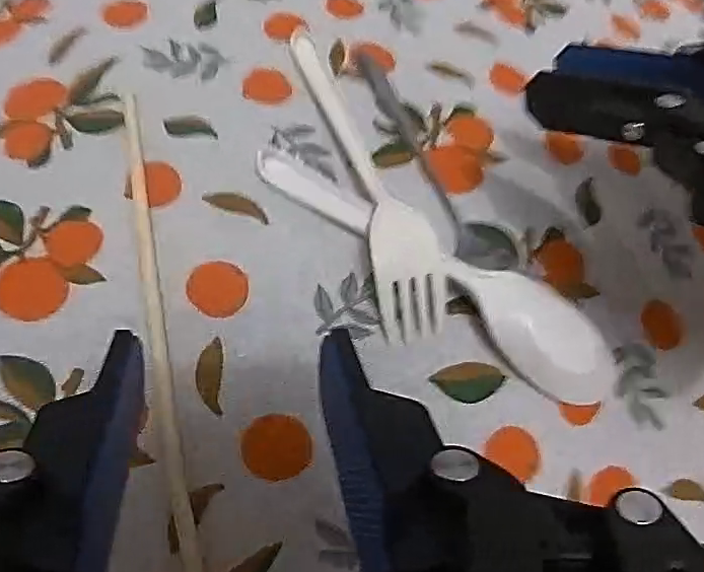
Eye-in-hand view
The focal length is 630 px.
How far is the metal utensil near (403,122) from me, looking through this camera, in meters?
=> 0.255
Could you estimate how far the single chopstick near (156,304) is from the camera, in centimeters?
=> 20.0
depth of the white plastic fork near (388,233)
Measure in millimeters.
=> 207
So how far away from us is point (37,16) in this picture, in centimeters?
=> 25.0
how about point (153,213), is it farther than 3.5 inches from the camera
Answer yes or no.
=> Yes.
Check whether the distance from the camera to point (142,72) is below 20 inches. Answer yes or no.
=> Yes.
